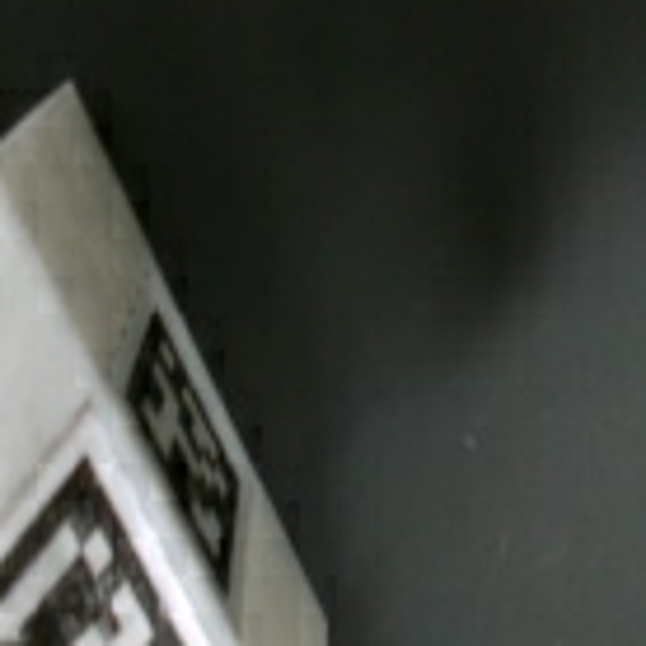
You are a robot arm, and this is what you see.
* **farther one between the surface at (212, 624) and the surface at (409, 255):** the surface at (409, 255)
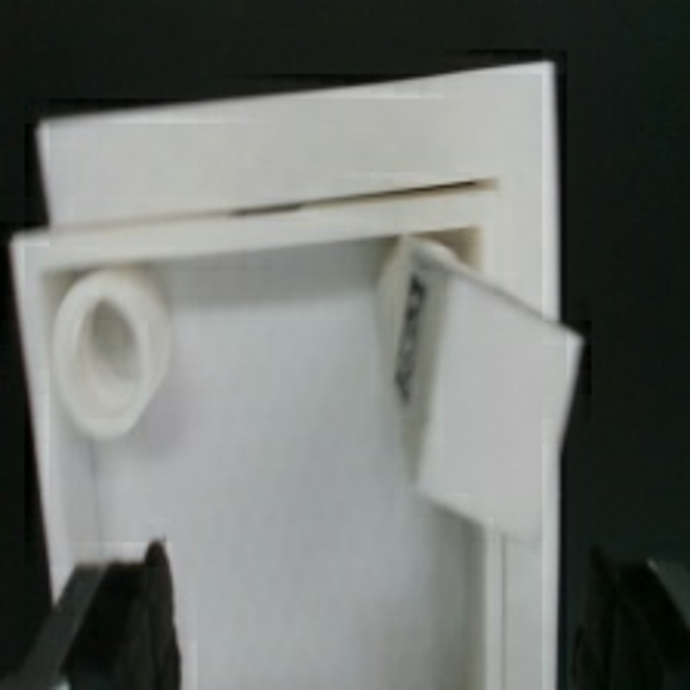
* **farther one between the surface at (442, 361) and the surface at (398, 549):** the surface at (398, 549)
